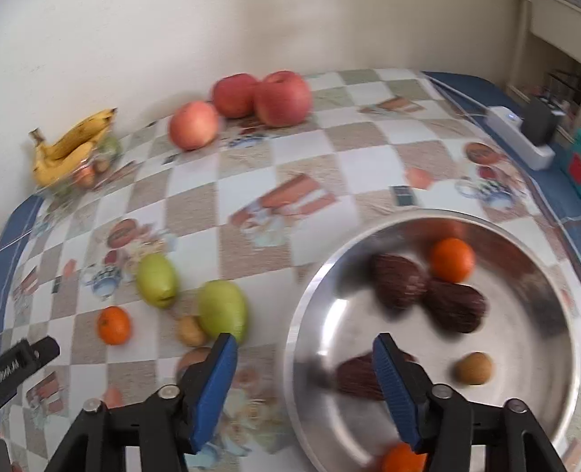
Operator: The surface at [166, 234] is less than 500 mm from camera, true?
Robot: yep
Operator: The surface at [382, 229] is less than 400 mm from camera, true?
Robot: yep
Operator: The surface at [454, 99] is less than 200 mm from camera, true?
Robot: nope
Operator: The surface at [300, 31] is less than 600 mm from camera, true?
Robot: yep
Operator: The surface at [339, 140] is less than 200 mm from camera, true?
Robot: nope
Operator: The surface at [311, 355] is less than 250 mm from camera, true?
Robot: yep
